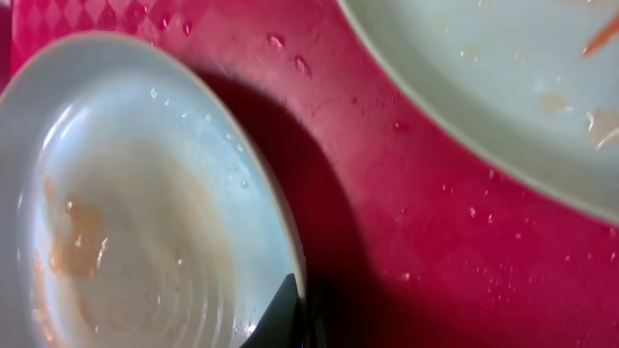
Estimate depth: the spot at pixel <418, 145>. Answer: Around 8.2 centimeters.
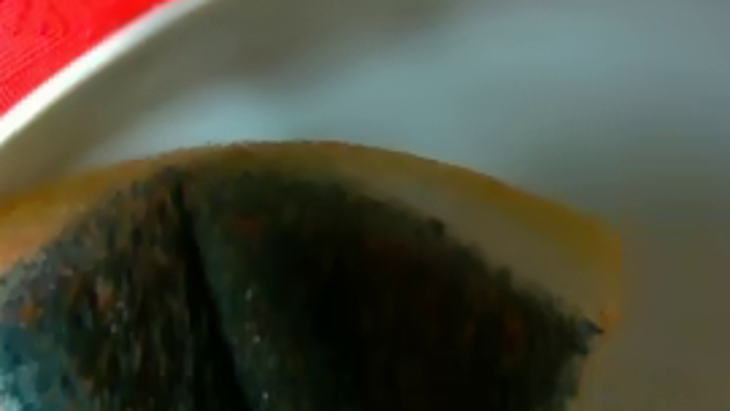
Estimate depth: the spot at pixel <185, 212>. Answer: Around 7.1 centimeters.
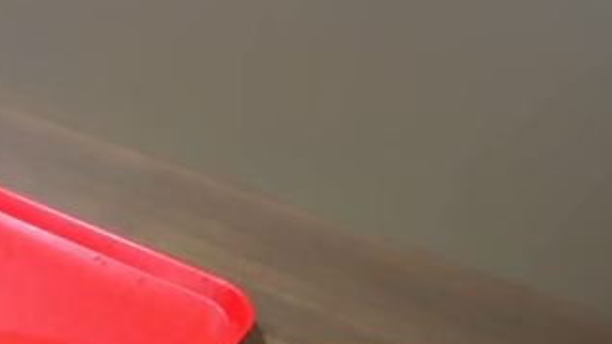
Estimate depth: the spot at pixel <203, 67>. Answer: Around 65.4 centimeters.
